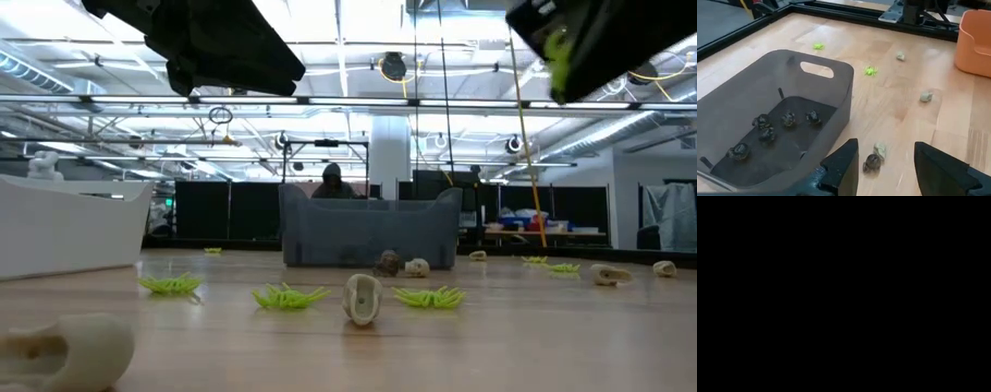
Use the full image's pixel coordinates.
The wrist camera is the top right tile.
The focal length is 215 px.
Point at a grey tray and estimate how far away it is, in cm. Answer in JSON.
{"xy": [720, 114], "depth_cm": 26.0}
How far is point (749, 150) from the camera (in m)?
0.281
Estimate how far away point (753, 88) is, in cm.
29.8
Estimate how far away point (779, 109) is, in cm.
34.1
